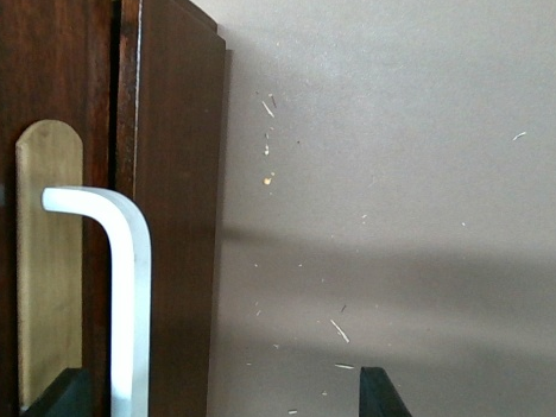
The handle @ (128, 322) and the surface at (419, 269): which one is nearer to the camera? handle @ (128, 322)
